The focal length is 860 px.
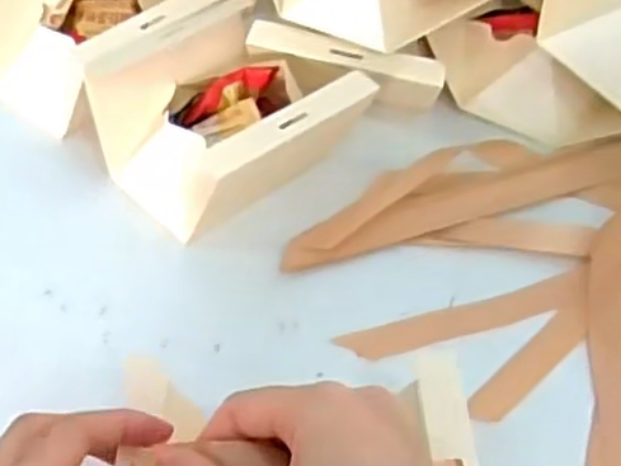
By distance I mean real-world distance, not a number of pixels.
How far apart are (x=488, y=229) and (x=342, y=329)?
0.120m

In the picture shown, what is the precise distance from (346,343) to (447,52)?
0.253 m

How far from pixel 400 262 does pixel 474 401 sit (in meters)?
0.093

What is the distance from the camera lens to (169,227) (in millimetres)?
499

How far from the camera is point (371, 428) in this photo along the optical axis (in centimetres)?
29.3

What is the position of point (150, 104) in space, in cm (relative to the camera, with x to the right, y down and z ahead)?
(-9.9, -8.0, 52.7)

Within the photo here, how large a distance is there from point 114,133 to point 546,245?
0.268 m

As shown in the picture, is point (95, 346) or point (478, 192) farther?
point (478, 192)

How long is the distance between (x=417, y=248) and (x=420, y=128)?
10.0 cm

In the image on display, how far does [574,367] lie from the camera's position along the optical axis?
1.539 feet

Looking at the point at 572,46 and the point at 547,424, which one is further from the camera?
the point at 572,46

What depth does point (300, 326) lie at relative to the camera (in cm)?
46.9

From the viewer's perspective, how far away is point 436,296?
0.494 m

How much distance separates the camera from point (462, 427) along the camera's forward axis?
1.177ft

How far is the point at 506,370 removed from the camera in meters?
0.467

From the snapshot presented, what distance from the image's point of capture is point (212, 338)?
17.99 inches

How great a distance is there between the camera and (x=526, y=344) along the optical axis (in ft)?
1.566

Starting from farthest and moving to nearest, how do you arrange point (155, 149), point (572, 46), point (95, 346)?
point (572, 46) → point (155, 149) → point (95, 346)

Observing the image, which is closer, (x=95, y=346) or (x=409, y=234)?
(x=95, y=346)

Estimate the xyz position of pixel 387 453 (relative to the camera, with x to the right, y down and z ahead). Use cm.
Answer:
(2.5, 7.3, 28.7)

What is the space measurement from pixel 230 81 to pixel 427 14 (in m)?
0.137

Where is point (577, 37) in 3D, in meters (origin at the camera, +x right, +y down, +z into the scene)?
(0.166, -0.122, 0.550)

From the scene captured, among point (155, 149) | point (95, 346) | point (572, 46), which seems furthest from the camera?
point (572, 46)
